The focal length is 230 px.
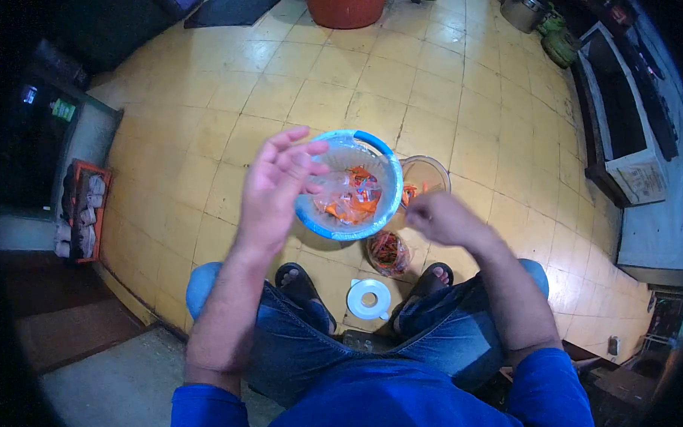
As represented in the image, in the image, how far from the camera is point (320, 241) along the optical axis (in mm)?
722

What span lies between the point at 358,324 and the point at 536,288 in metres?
0.572

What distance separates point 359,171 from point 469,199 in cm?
38.7

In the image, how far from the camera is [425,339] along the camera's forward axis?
0.398 m

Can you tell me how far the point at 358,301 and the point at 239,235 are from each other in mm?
533

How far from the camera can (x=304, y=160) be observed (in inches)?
8.62

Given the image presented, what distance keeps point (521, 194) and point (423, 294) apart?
565 millimetres

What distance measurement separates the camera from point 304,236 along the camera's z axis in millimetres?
718

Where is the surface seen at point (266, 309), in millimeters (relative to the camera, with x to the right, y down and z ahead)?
(-129, 163, 358)

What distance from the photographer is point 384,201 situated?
492 millimetres

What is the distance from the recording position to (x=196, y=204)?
2.454 feet

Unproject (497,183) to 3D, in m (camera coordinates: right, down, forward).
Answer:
(0.565, -0.111, 0.696)

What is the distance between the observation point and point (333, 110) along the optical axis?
29.51 inches

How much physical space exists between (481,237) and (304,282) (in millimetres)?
538

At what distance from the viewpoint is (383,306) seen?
2.203ft

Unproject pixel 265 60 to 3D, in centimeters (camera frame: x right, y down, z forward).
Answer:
(-32.8, -64.1, 78.2)

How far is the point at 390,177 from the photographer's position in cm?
49.5
